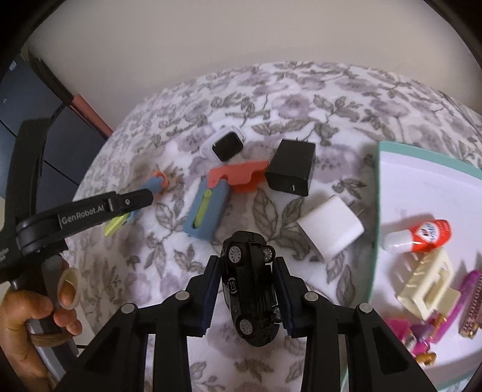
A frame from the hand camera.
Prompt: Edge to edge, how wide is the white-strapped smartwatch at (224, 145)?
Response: about 0.056 m

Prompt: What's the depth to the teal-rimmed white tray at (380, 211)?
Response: about 0.115 m

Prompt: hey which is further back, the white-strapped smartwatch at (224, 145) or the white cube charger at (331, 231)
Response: the white-strapped smartwatch

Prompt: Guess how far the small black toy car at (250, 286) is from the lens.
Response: about 0.098 m

